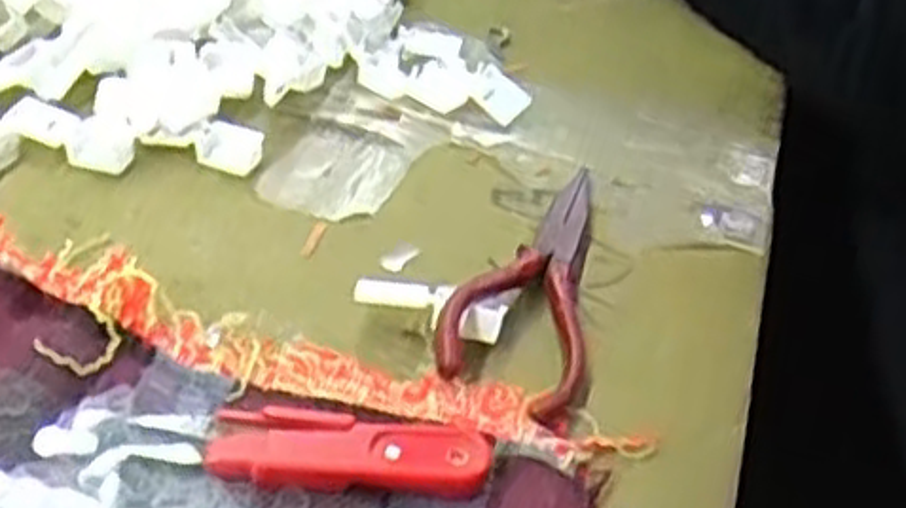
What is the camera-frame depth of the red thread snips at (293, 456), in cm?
37.0
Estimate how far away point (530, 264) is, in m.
0.458
